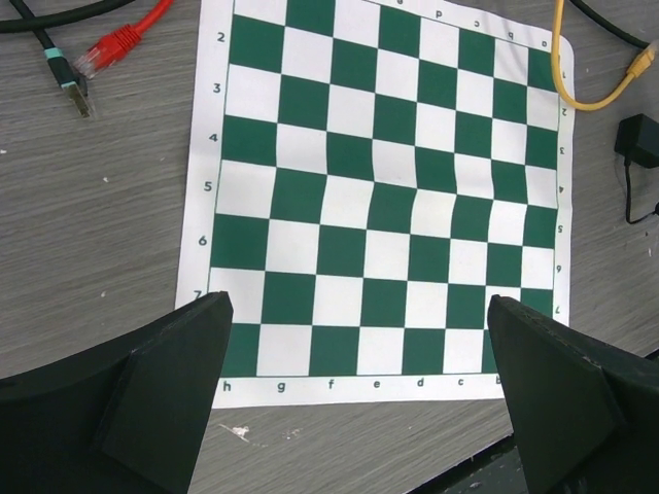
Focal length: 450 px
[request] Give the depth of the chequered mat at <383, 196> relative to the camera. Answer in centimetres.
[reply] 34.6 centimetres
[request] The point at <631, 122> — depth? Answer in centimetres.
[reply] 40.9 centimetres
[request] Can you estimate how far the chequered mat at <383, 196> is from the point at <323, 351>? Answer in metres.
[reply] 0.127 metres
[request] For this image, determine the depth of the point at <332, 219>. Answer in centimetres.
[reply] 33.4 centimetres
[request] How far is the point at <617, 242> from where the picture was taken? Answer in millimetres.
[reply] 415 millimetres
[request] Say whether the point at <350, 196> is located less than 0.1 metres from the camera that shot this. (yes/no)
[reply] no
